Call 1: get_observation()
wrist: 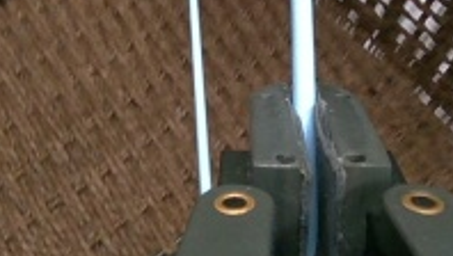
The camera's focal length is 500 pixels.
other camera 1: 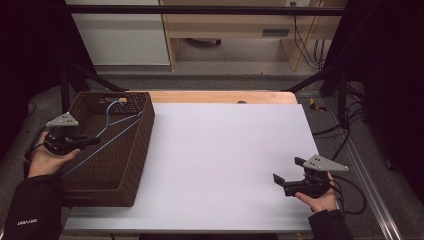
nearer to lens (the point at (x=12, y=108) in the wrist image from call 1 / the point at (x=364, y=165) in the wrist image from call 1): the point at (x=364, y=165) in the wrist image from call 1
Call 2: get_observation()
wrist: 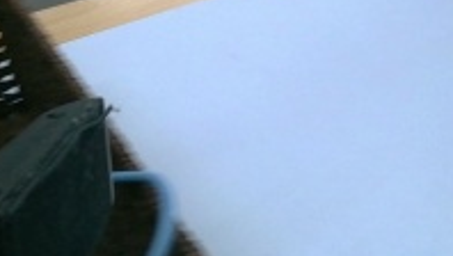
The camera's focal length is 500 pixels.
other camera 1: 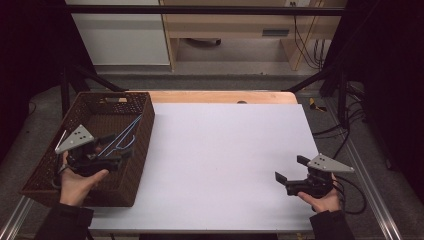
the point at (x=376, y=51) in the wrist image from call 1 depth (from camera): 0.259m
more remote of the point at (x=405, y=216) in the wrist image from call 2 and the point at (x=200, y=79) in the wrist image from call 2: the point at (x=200, y=79) in the wrist image from call 2
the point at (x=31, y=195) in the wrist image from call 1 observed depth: 0.244m
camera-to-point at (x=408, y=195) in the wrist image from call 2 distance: 0.338m
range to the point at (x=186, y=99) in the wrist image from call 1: 0.259m
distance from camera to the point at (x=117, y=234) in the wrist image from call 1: 0.234m
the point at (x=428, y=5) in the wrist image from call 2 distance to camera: 0.519m
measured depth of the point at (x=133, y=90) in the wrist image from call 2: 0.404m
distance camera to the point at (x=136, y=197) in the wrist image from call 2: 0.211m
